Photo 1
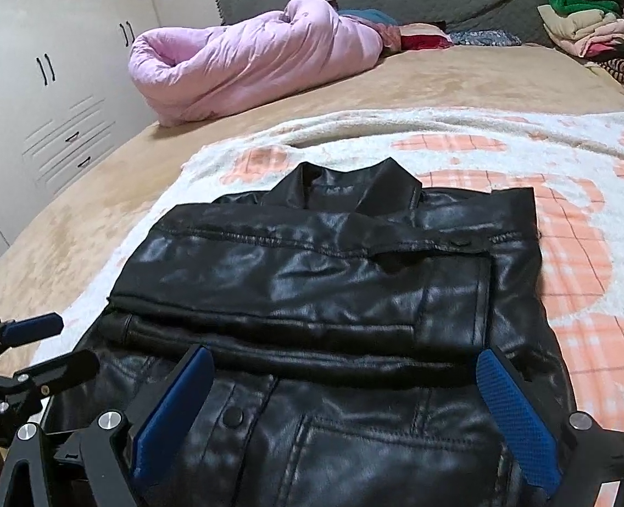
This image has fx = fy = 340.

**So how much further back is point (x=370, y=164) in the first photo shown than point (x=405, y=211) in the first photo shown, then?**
Relative to point (x=405, y=211) in the first photo shown, point (x=370, y=164) in the first photo shown is further back by 16.9 cm.

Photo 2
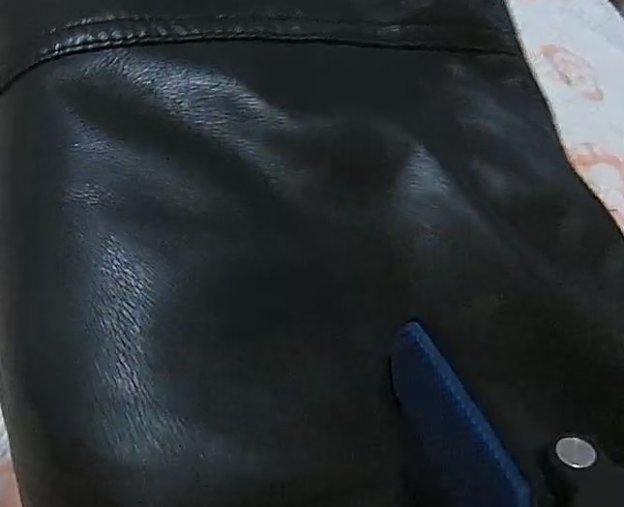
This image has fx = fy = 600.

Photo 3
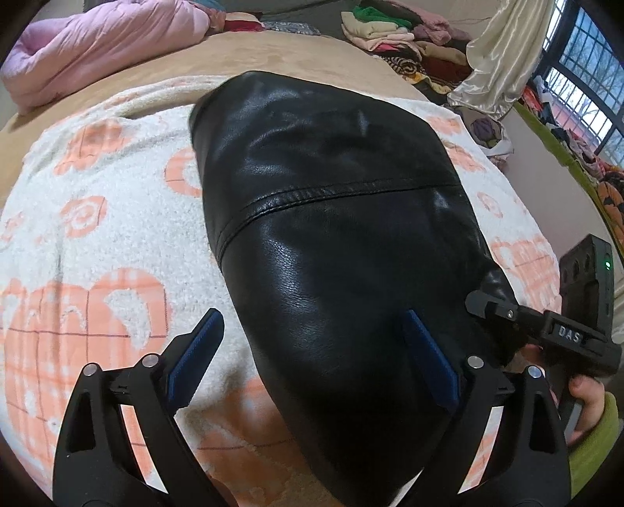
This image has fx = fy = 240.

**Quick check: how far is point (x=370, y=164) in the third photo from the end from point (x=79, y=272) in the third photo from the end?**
Point (x=370, y=164) in the third photo from the end and point (x=79, y=272) in the third photo from the end sit about 52.0 cm from each other.

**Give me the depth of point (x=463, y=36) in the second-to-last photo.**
Point (x=463, y=36) in the second-to-last photo lies at roughly 17.6 cm from the camera.

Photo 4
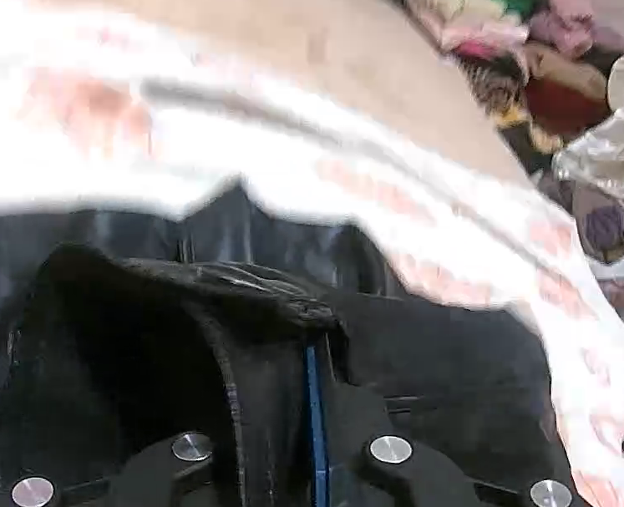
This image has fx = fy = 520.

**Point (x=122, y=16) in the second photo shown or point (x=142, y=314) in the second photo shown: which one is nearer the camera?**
Depth-wise, of point (x=122, y=16) in the second photo shown and point (x=142, y=314) in the second photo shown, the nearer is point (x=142, y=314) in the second photo shown.

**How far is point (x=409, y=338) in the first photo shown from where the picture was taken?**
Point (x=409, y=338) in the first photo shown sits 20.7 cm from the camera.

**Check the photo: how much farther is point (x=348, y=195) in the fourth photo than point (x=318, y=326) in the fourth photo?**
With point (x=318, y=326) in the fourth photo set to zero depth, point (x=348, y=195) in the fourth photo sits at 40.9 cm.

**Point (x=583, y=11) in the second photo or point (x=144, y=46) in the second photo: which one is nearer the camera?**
Of point (x=583, y=11) in the second photo and point (x=144, y=46) in the second photo, the lower depth value goes to point (x=144, y=46) in the second photo.

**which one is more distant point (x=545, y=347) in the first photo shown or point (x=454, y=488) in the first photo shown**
Between point (x=545, y=347) in the first photo shown and point (x=454, y=488) in the first photo shown, the greater distance from the camera belongs to point (x=545, y=347) in the first photo shown.

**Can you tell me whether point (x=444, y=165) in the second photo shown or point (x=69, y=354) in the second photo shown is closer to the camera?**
In the comparison between point (x=444, y=165) in the second photo shown and point (x=69, y=354) in the second photo shown, the closer to the camera is point (x=69, y=354) in the second photo shown.

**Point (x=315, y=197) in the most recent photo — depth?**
Point (x=315, y=197) in the most recent photo appears at a camera distance of 49.1 cm.

